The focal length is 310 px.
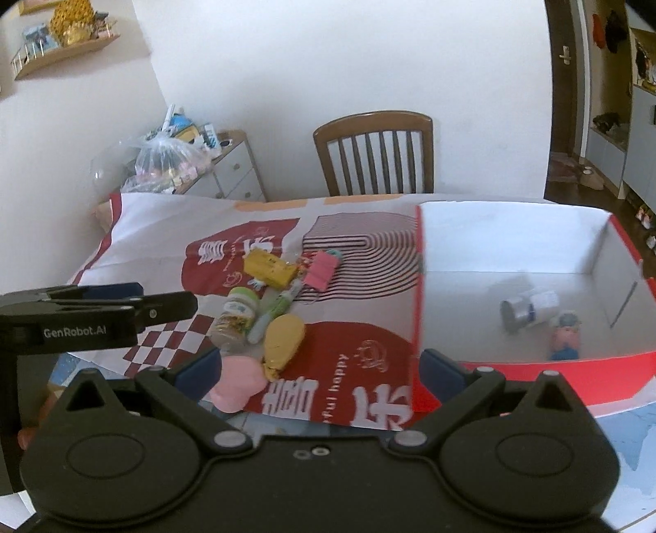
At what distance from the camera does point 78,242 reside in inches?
30.31

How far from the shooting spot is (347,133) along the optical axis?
1055 mm

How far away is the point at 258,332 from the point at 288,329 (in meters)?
0.042

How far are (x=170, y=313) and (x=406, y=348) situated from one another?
0.250 metres

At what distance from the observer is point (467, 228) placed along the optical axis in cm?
34.3

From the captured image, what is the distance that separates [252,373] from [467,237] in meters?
0.305

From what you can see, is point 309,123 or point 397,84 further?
point 309,123

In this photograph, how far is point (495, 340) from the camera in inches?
11.87

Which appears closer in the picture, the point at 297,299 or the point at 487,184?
the point at 297,299

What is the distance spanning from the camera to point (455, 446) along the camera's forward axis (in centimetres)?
5.1

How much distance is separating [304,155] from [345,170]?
0.191m

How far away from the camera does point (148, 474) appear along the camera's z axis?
0.132ft

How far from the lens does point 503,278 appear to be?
36.1 cm

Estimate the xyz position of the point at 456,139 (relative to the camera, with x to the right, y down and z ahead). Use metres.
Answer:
(0.523, -0.546, 1.014)

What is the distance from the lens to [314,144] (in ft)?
3.831

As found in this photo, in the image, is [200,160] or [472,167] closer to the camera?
[200,160]

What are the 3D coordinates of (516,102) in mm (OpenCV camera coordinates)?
(732, -670, 832)

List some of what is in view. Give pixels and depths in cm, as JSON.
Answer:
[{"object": "yellow box", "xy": [269, 269], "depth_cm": 42.6}, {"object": "printed cloth", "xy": [353, 349], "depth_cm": 34.1}, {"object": "small jar", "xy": [236, 318], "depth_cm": 37.0}]
